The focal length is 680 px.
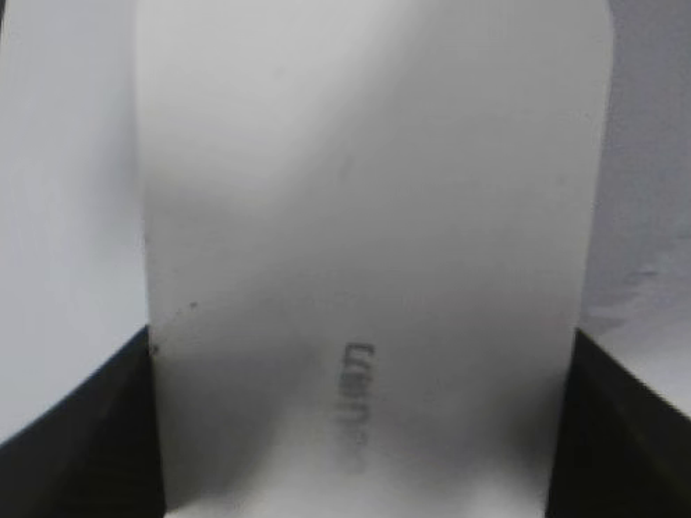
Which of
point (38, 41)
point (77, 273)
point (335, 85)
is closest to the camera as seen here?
point (335, 85)

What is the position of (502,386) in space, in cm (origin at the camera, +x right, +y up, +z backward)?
(2.2, -1.8, -9.8)

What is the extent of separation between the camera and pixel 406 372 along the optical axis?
0.324 feet

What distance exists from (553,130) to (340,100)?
0.027 m

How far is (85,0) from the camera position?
13.8 cm

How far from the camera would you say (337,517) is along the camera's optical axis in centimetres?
10.9

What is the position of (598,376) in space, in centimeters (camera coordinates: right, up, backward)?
(3.4, -1.6, -9.4)

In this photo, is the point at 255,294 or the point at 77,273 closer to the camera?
the point at 255,294

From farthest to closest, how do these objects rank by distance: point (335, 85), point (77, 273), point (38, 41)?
point (77, 273)
point (38, 41)
point (335, 85)

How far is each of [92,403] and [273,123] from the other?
0.043m

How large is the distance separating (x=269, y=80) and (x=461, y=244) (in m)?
0.033

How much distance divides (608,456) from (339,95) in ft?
0.180

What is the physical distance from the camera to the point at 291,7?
0.268 feet

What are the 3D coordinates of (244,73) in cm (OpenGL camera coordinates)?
(-1.3, 2.3, -8.5)

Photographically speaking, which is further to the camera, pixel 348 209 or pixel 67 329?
pixel 67 329

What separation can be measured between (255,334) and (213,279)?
0.033ft

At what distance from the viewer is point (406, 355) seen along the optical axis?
0.098m

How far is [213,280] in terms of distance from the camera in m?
0.096

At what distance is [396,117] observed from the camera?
0.085 metres

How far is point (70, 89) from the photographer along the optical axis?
14.6 cm

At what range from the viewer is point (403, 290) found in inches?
3.70

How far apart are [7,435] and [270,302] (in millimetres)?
129

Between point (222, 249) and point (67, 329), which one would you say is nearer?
point (222, 249)
